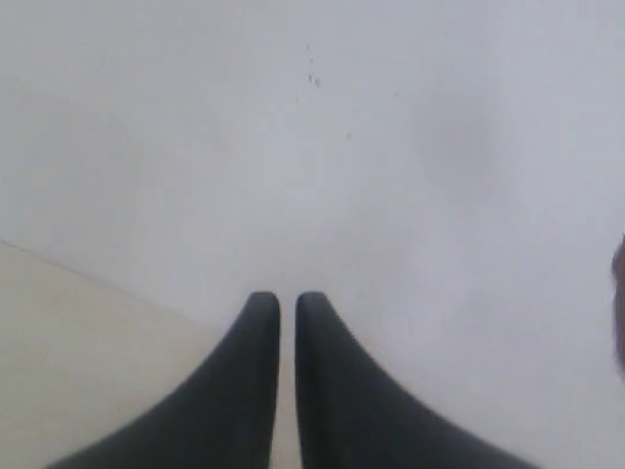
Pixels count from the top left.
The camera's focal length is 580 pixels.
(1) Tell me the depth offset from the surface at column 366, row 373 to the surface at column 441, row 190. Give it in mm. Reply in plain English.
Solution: I'd say 542 mm.
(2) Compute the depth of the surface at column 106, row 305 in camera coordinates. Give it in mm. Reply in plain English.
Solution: Close to 625 mm.
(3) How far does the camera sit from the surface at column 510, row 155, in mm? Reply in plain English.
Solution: The surface at column 510, row 155 sits about 604 mm away.
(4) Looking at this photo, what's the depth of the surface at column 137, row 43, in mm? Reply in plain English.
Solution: Estimated at 575 mm.
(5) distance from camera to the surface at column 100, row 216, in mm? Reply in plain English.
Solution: About 639 mm.
